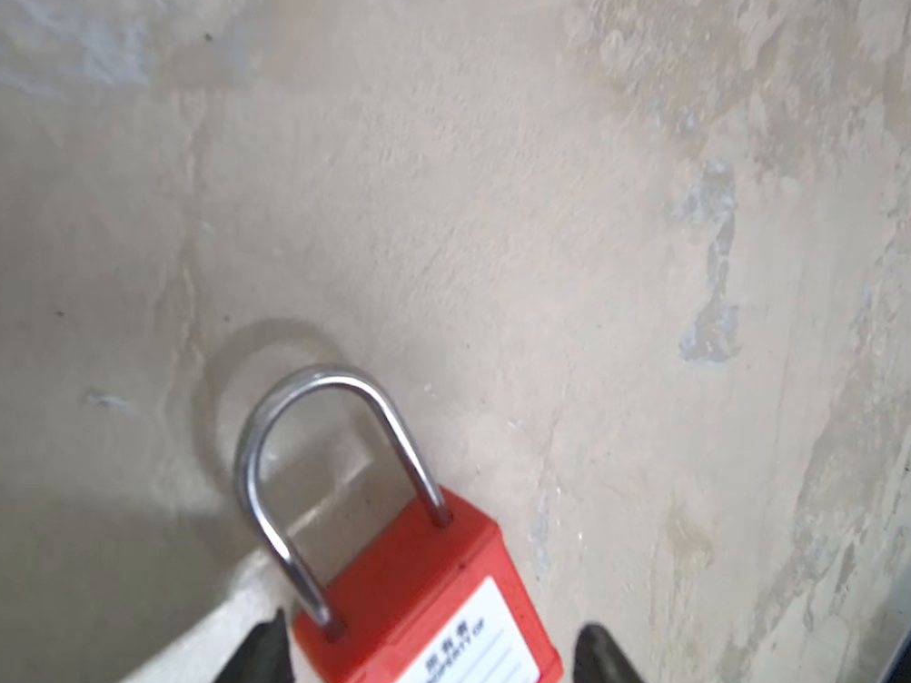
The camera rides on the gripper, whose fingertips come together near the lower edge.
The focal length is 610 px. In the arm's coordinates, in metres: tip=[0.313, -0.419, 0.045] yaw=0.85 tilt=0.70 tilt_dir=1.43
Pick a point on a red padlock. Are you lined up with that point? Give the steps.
Red padlock: pixel (427, 662)
Going straight down, the gripper lands at: (381, 621)
Offset right in the image ~ 0.009 m
Offset up in the image ~ -0.010 m
Image right, in the arm's axes = (cos(yaw), sin(yaw)) = (cos(0.85), sin(0.85)) = (0.660, 0.751)
Image up, in the arm's axes = (-sin(yaw), cos(yaw)) = (-0.751, 0.660)
Move = offset right * image right + offset up * image up = 0.009 * (0.660, 0.751) + (-0.010) * (-0.751, 0.660) = (0.013, 0.000) m
Goal = tip + move = (0.313, -0.419) + (0.013, 0.000) = (0.326, -0.419) m
Distance to move = sqrt(0.013**2 + 0.000**2) = 0.013 m
Lined up (within 0.02 m)? 0.013 < 0.02, so yes
